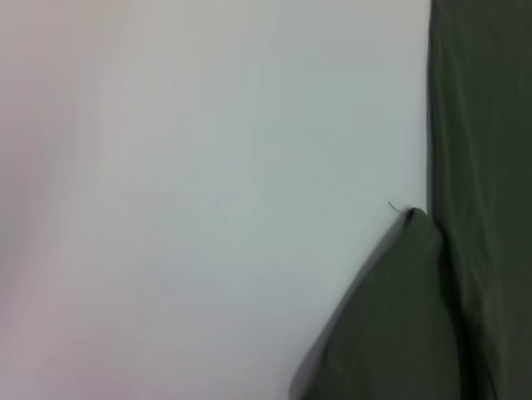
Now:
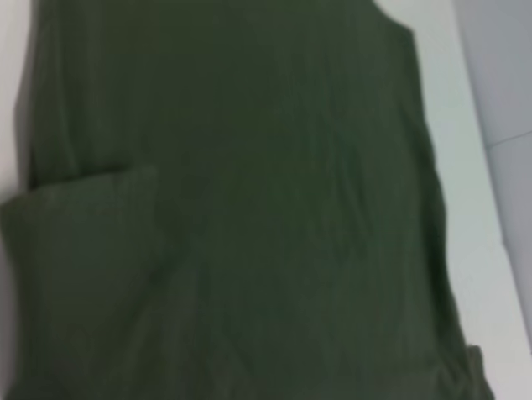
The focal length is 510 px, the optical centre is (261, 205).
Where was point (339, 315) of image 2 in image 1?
out of view
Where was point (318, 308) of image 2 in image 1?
out of view
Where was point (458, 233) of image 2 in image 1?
out of view
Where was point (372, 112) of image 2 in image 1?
out of view
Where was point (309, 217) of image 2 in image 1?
out of view
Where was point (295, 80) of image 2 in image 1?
out of view
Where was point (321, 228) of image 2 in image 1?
out of view
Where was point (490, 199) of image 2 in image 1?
out of view
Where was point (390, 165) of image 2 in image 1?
out of view
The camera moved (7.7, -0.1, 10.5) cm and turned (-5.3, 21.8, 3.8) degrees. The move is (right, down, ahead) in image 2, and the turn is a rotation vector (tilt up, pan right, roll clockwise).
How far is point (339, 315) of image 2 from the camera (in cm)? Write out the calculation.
Match in image 1: out of view, so can't triangulate
Depth by eye ≈ 36.0 cm
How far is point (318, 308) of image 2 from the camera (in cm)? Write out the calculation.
Match in image 1: out of view, so can't triangulate
Depth by eye ≈ 34.1 cm
